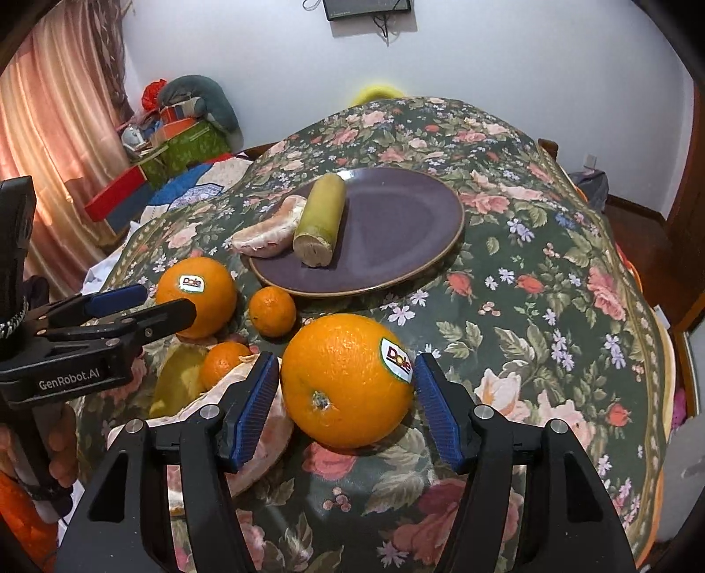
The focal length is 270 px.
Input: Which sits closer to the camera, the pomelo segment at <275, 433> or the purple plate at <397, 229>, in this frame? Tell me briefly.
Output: The pomelo segment is in front.
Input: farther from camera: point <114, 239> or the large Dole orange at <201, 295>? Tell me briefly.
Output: That would be point <114, 239>.
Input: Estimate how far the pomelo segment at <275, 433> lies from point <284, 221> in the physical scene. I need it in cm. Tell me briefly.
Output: ~18.0 cm
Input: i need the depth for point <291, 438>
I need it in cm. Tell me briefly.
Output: Depth: 12.7 cm.
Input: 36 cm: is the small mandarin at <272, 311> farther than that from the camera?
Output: nope
